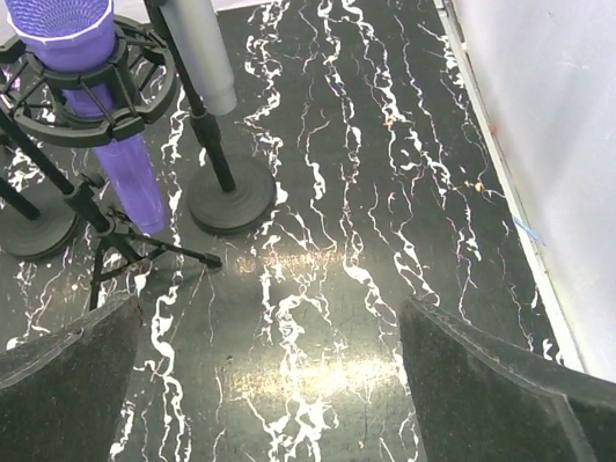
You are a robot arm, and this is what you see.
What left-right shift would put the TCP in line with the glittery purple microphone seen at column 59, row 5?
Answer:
9.5 cm left
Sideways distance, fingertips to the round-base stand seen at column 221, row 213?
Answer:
5.8 cm left
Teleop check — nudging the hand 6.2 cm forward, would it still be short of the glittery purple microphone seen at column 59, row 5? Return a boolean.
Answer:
True
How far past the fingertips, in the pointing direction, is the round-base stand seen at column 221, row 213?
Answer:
28.9 cm
